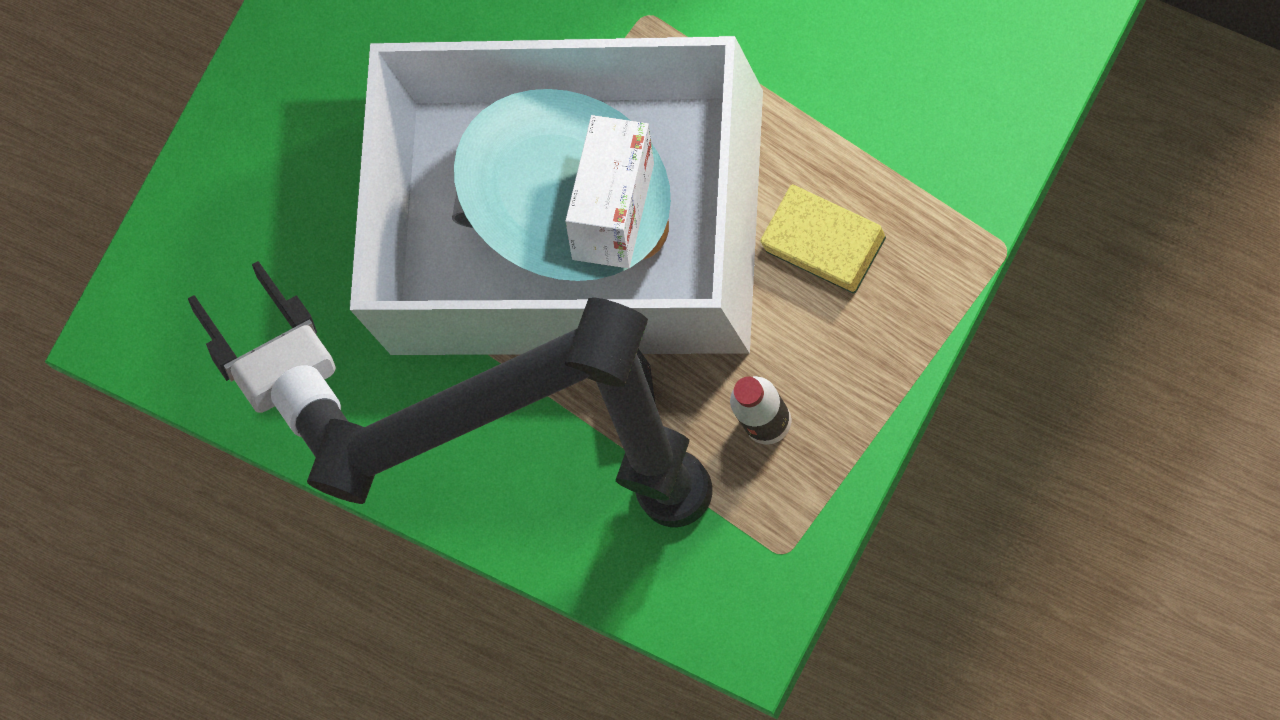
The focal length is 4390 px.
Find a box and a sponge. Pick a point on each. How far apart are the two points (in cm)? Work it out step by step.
Box: at (610, 191), depth ~ 458.2 cm
Sponge: at (823, 239), depth ~ 470.2 cm
Difference in the image plane ~ 23.2 cm
Depth difference = 470.2 - 458.2 = 12.0 cm
Total distance = sqrt(difference in the image plane**2 + depth difference**2) = sqrt(23.2**2 + 12.0**2) = 26.1 cm
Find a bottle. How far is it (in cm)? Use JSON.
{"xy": [760, 410], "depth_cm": 459.8}
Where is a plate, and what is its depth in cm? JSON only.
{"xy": [537, 181], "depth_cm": 469.1}
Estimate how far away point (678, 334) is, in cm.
466.7
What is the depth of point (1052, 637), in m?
5.508
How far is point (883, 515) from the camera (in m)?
5.598
